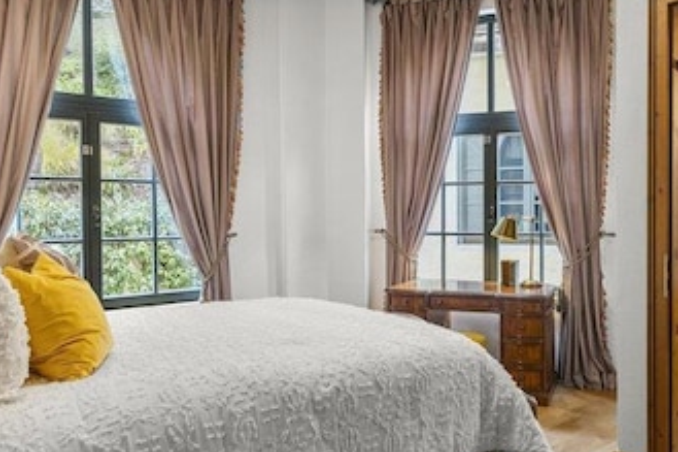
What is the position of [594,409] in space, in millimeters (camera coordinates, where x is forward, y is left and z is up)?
(3780, -1553, -1113)

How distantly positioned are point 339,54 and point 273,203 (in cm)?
124

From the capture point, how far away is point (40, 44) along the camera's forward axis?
3.93m

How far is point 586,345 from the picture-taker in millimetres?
4202

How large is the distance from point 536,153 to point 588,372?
1.52 m

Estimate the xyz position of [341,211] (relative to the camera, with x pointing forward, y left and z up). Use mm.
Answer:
(5072, -36, 112)

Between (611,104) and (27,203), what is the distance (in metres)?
3.67

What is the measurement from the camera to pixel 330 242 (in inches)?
201

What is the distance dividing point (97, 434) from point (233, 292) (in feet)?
10.7

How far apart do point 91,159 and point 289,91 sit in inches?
57.6

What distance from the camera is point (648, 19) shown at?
2.72 meters

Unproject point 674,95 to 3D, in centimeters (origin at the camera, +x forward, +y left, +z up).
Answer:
(266, -146, 57)

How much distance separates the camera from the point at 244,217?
4.82 meters

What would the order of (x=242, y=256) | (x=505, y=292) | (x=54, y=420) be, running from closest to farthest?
(x=54, y=420)
(x=505, y=292)
(x=242, y=256)

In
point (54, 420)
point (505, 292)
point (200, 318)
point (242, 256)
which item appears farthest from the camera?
point (242, 256)

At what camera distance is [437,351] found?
6.97 feet

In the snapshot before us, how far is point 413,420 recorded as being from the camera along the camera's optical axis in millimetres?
1986

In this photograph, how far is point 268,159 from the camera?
494 cm

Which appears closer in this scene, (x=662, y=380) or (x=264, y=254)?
(x=662, y=380)

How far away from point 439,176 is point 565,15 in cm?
140

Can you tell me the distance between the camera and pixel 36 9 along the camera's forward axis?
3.89m

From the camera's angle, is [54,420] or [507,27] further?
[507,27]
